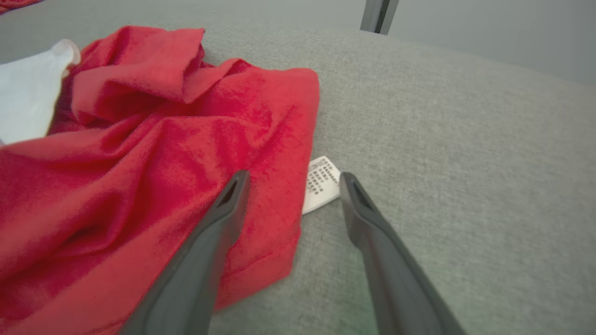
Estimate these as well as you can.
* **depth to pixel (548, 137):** 15.1cm
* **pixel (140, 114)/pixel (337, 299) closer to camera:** pixel (337, 299)
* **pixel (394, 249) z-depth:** 6.9cm
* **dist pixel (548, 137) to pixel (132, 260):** 25.5cm
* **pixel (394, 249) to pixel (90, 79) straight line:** 16.1cm
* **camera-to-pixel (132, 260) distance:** 8.3cm
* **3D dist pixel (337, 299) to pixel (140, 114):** 12.7cm
